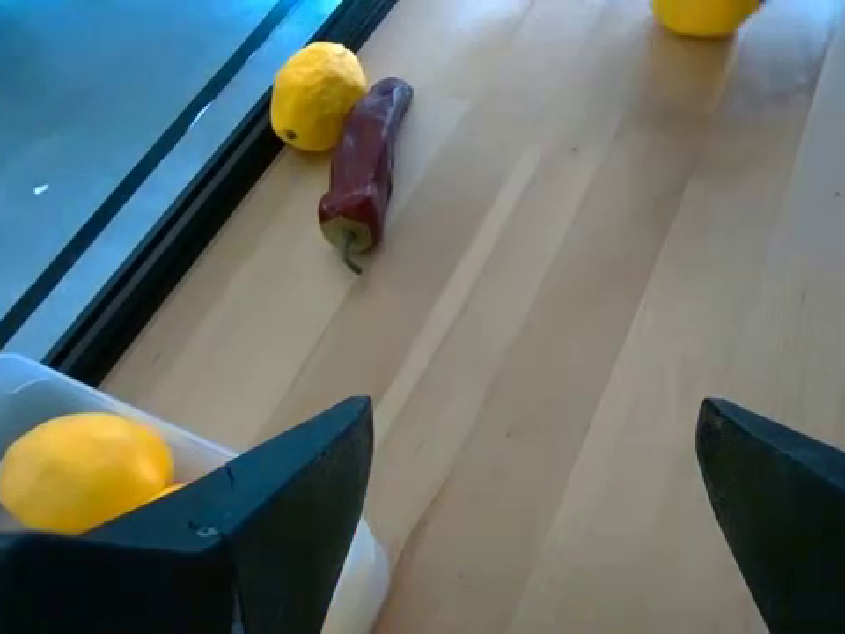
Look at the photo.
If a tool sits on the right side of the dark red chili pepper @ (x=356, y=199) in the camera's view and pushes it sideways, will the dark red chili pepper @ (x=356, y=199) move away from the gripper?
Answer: yes
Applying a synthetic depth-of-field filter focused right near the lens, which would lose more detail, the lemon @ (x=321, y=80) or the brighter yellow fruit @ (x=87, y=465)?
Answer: the lemon
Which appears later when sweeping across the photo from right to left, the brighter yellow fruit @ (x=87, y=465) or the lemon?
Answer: the brighter yellow fruit
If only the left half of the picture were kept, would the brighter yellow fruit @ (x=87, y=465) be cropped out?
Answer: no
